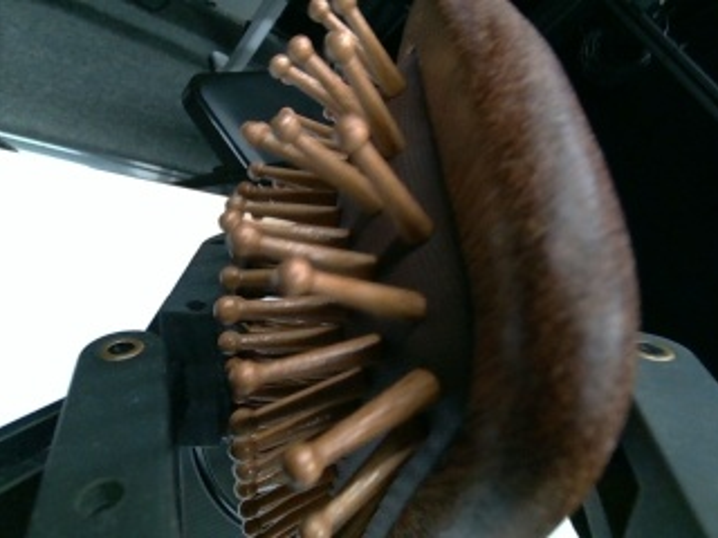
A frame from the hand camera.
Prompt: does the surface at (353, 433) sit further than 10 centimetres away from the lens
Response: No

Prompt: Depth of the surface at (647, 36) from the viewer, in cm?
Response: 112.8 centimetres

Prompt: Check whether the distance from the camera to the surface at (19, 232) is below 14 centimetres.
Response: No

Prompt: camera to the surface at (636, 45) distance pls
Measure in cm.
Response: 115.8 centimetres

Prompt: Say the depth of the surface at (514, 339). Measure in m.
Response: 0.054 metres

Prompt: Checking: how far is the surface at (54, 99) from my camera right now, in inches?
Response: 47.8 inches

